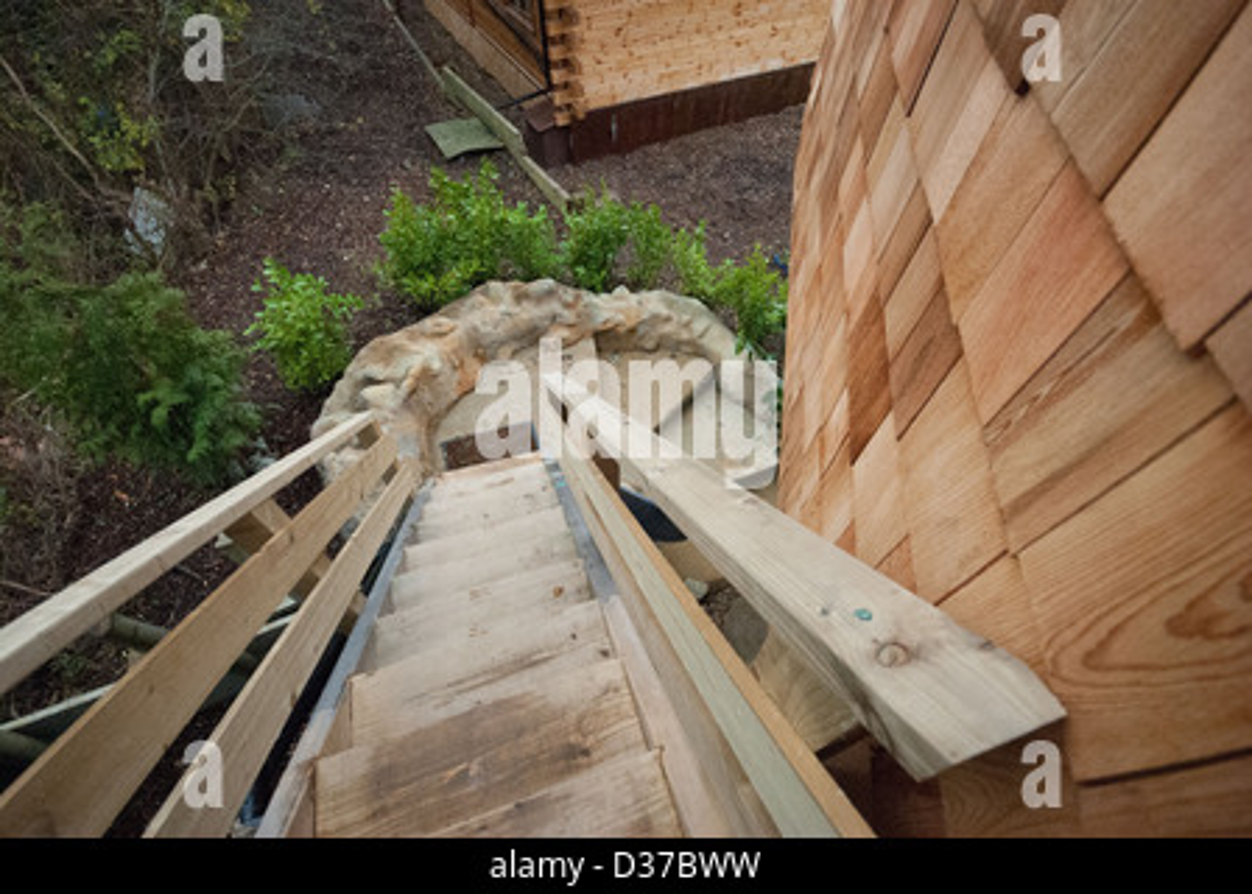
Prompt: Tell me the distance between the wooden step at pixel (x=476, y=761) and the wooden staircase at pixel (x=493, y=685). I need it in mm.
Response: ~368 mm

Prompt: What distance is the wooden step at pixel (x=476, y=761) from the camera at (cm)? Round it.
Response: I'd say 184 cm.

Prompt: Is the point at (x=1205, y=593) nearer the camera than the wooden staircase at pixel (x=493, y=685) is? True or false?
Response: True

